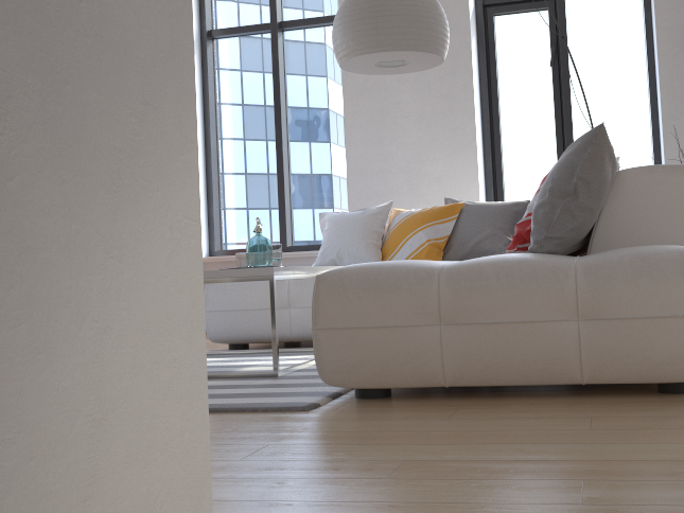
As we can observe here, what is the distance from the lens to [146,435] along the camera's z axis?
1050mm

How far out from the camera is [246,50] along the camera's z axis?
25.7ft

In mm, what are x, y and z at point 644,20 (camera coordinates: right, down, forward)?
(2255, -1760, 6891)

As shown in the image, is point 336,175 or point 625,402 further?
point 336,175

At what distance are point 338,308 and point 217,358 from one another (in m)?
1.95

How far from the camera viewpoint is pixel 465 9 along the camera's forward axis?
22.5 feet

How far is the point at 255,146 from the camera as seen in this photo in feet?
25.6

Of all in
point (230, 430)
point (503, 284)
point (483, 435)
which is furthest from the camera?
point (503, 284)

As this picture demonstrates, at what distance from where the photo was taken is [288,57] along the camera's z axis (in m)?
7.73

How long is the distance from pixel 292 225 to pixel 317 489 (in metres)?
5.98

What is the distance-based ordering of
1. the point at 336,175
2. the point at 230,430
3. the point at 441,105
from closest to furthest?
the point at 230,430
the point at 441,105
the point at 336,175

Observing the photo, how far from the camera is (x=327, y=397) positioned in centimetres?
303

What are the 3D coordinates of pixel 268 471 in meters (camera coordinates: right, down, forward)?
(-0.15, 0.44, 1.97)

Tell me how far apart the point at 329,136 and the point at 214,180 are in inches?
40.6

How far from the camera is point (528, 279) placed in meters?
2.80

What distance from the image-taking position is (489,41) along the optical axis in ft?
23.7

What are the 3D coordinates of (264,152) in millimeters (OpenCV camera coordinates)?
(-639, -866, 7785)

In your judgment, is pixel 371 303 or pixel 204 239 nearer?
pixel 371 303

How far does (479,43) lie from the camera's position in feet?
23.5

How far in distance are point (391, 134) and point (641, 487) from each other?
5.52 meters

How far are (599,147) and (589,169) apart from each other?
0.08 meters

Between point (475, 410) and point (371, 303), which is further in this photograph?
point (371, 303)

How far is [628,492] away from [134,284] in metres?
1.00
